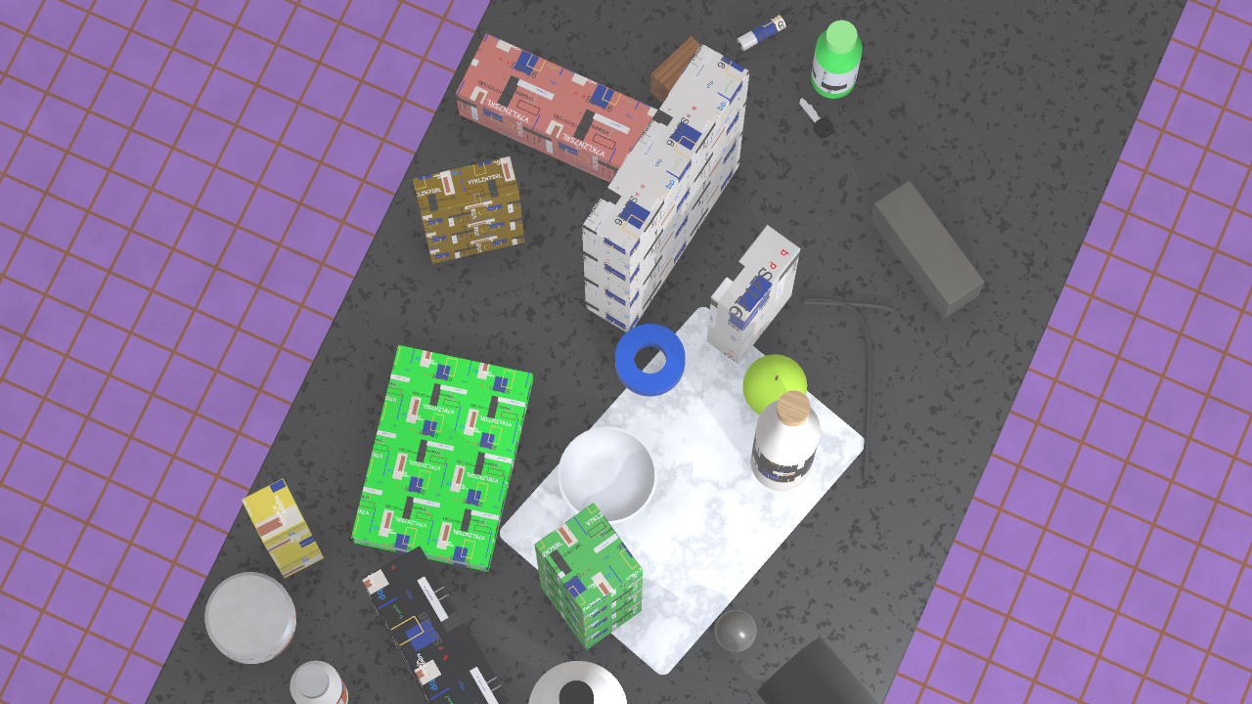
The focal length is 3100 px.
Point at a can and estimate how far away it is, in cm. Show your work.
Position in the image: (250, 618)
Edge pixels: (218, 585), (283, 650)
Span in pixels = sqrt((283 - 218)^2 + (650 - 585)^2) = 92 px
Actual span ≈ 8.9 cm
Depth = focal length * actual span / span in pixels = 3100 * 8.9 / 92 = 299.9 cm
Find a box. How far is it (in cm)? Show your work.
Position in the image: (282, 528)
Edge pixels: (261, 539), (303, 518)
Span in pixels = sqrt((303 - 261)^2 + (539 - 518)^2) = 47 px
Actual span ≈ 4.3 cm
Depth = focal length * actual span / span in pixels = 3100 * 4.3 / 47 = 283.6 cm
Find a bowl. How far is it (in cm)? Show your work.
Position in the image: (607, 473)
Edge pixels: (562, 458), (655, 488)
Span in pixels = sqrt((655 - 562)^2 + (488 - 458)^2) = 98 px
Actual span ≈ 9.5 cm
Depth = focal length * actual span / span in pixels = 3100 * 9.5 / 98 = 300.5 cm
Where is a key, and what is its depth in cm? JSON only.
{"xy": [819, 121], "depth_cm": 311.5}
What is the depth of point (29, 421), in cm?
384.2
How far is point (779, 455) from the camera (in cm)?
288.5
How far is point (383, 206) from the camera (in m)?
3.911
